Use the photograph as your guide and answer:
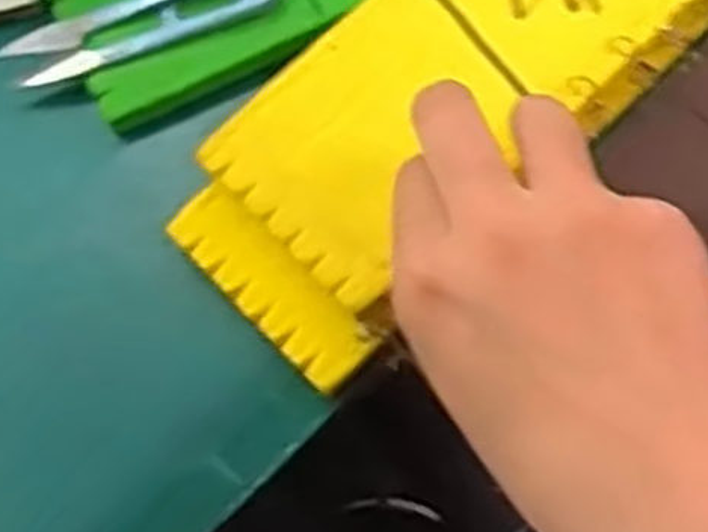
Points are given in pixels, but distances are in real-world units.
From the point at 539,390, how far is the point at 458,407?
2.2 centimetres

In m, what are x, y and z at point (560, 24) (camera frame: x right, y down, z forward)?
(0.072, -0.084, 0.408)

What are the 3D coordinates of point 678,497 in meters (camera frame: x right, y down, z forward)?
(0.081, 0.057, 0.298)

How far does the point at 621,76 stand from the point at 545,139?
0.07m

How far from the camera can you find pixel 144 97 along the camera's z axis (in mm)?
440

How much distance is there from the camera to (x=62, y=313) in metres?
0.43

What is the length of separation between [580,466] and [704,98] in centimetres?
123.7

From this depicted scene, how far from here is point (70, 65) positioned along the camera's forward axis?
0.44 metres

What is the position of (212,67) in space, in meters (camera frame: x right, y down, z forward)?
(-0.051, -0.073, 0.439)

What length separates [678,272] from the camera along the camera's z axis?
1.019 ft

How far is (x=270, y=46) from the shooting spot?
0.44 meters

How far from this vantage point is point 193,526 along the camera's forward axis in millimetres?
397

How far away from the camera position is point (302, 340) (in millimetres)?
398

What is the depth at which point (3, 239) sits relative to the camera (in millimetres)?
438

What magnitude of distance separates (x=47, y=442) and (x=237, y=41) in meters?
0.15

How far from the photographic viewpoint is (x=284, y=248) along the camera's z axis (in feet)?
1.30
